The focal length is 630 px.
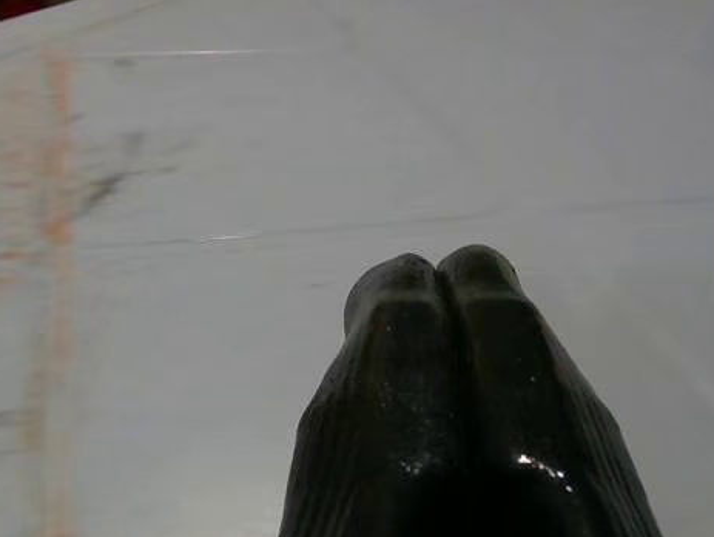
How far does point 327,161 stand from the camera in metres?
0.171

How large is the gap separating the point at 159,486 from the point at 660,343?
0.317 ft

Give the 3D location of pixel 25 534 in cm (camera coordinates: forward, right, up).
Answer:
(8.7, -4.5, -3.6)

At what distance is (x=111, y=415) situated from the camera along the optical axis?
103 mm

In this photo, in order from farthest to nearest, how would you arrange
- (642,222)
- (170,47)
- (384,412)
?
1. (170,47)
2. (642,222)
3. (384,412)

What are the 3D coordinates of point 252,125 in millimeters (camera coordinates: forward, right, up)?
(185, -31, 42)

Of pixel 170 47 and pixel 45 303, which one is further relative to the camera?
pixel 170 47

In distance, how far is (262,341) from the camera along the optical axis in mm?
117

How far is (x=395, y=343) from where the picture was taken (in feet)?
0.224

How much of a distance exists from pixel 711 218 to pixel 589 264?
46mm

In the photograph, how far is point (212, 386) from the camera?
0.356 feet

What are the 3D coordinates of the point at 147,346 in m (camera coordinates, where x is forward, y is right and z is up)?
(0.115, -0.038, -0.014)

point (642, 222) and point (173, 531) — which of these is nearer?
point (173, 531)

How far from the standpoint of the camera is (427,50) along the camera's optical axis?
9.53 inches

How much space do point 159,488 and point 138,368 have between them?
2.5 centimetres

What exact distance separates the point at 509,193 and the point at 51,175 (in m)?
0.117

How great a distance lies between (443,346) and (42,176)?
0.129 meters

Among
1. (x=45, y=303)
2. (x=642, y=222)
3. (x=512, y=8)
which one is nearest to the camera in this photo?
(x=45, y=303)

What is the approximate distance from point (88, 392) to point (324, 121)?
0.366 feet

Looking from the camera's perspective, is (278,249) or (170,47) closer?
(278,249)

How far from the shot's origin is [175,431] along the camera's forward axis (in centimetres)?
10.1

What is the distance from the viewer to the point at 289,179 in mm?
163

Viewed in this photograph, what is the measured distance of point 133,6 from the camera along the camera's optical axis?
26.0cm
